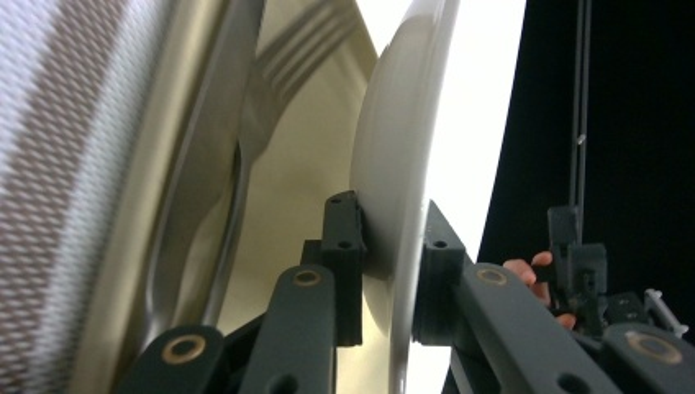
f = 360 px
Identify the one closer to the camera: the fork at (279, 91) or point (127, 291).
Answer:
point (127, 291)
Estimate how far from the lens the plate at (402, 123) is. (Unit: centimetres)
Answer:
approx. 7.9 cm
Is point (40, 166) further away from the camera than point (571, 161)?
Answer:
nope
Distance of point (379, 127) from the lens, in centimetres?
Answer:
approx. 8.8 cm
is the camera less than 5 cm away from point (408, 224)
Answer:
nope
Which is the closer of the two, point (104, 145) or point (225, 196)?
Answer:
point (104, 145)
